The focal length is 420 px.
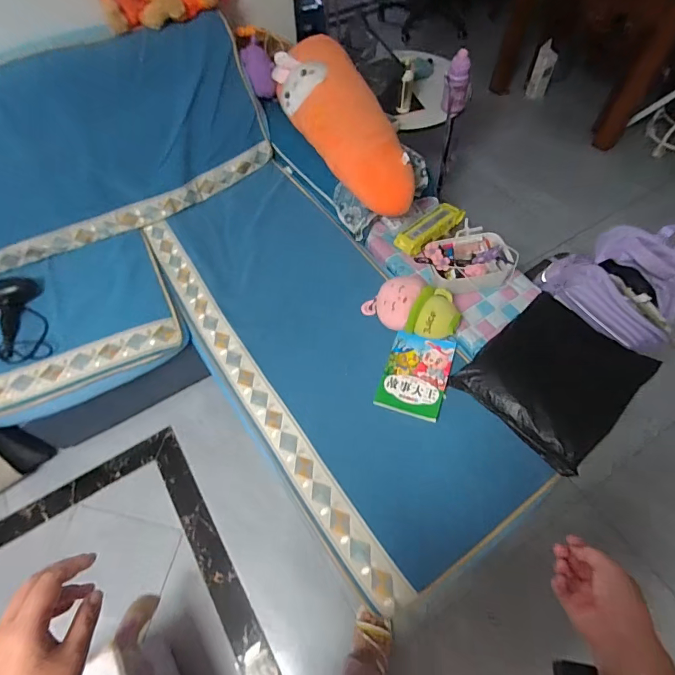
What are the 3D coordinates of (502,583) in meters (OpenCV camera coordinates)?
(0.467, 0.698, 1.200)

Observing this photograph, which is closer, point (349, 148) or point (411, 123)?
point (349, 148)

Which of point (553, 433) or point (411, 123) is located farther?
point (411, 123)

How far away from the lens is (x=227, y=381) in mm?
1280

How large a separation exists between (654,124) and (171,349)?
2515 millimetres

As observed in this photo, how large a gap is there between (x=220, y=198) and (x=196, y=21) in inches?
22.27

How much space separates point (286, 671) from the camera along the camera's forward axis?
1205 millimetres

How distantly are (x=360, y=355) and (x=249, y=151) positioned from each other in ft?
3.11

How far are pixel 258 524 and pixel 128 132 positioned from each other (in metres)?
1.39

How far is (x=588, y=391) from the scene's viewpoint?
3.578 ft

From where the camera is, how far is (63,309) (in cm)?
135.5

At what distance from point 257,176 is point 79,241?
69.1cm

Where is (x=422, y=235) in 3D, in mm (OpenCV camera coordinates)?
(281, -338, 1395)

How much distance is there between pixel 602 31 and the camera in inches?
81.98

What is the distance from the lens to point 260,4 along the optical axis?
1.62 m

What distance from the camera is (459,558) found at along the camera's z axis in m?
1.04

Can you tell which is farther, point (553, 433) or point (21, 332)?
point (21, 332)

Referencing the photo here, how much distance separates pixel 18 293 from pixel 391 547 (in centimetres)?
137.1

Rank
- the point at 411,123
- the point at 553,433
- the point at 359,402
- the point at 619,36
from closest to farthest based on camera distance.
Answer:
the point at 553,433
the point at 359,402
the point at 411,123
the point at 619,36

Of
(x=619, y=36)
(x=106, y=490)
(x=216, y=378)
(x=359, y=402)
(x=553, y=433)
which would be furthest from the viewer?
(x=619, y=36)

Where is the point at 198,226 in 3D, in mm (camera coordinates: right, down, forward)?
(-519, -414, 1575)

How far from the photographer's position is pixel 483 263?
124.1 cm

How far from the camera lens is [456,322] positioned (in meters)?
1.21
